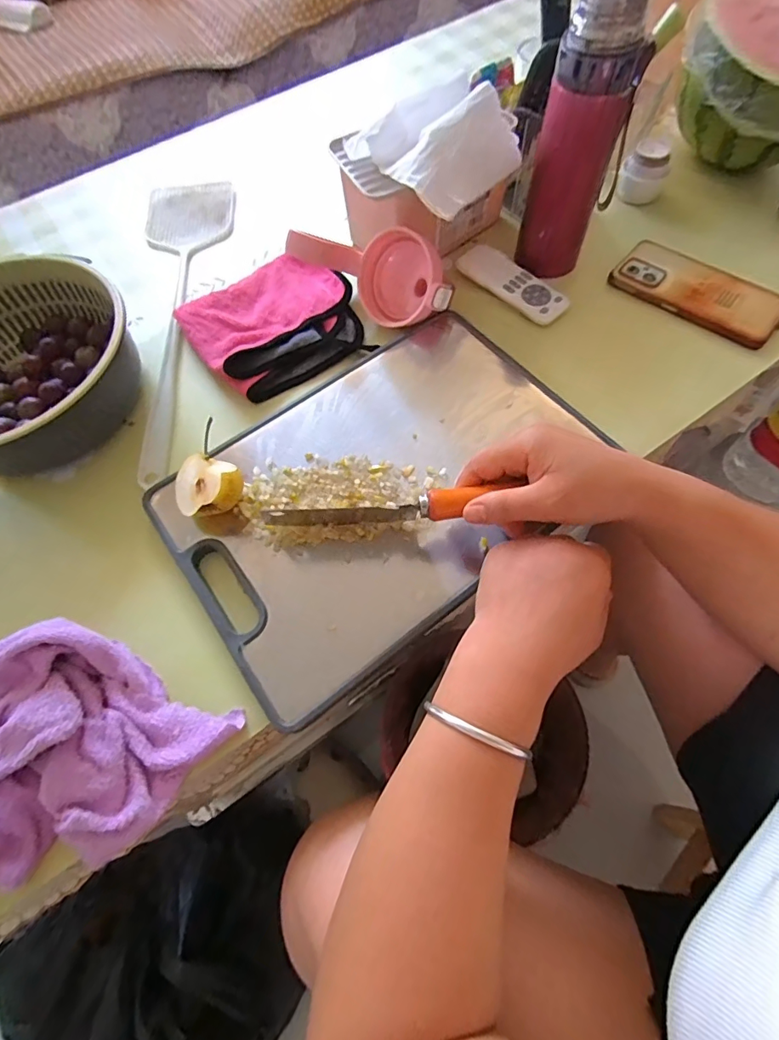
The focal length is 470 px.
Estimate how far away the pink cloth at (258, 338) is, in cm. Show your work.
Opposite edges: (199, 359), (351, 284)
True size parallel to the image plane ≈ 17.5 cm
Size in the image = √((351 - 199)² + (359 - 284)²) = 169 px
Depth = focal length × true size / size in the image = 470 × 17.5 / 169 = 48.7 cm
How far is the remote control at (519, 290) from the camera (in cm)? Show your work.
Opposite edges: (464, 252), (560, 316)
True size parallel to the image plane ≈ 12.2 cm
Size in the image = √((560 - 464)² + (316 - 252)²) = 115 px
Depth = focal length × true size / size in the image = 470 × 12.2 / 115 = 49.9 cm
